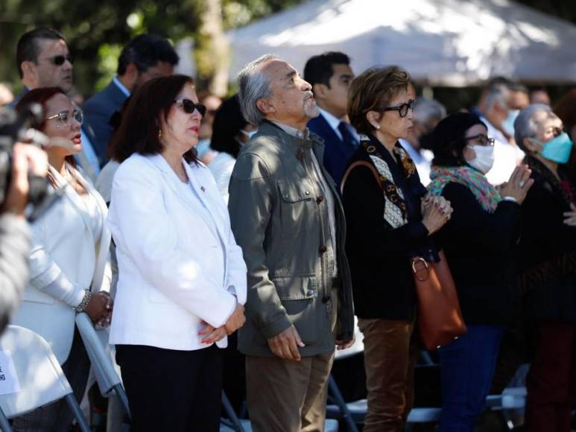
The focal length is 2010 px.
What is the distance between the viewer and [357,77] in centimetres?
1024

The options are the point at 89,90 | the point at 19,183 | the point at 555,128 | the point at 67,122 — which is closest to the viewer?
the point at 19,183

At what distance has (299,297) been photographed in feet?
27.7

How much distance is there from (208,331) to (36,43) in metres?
4.83

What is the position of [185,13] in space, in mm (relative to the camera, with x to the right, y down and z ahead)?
(-1481, -2936, 29245)

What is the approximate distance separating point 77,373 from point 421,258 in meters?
1.73

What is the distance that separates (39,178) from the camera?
16.6 ft

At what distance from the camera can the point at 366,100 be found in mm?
10030

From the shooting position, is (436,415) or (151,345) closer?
(151,345)

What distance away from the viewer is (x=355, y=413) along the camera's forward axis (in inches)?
432

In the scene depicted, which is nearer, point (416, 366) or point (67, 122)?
point (67, 122)

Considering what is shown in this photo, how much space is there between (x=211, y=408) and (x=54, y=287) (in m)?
1.02

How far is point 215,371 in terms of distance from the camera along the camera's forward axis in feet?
26.2

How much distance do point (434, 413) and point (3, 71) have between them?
31786 mm

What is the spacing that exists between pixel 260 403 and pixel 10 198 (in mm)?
3676

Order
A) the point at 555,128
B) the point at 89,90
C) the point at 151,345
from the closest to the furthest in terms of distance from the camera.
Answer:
the point at 151,345
the point at 555,128
the point at 89,90

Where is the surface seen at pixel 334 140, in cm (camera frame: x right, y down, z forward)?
(27, -43, 1152)

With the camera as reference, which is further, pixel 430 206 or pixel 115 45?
pixel 115 45

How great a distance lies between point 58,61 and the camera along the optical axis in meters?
12.2

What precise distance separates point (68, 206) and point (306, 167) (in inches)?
42.3

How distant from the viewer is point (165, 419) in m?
7.57

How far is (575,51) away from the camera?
19.4m

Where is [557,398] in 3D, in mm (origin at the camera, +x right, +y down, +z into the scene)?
(1519, 1030, 11339)
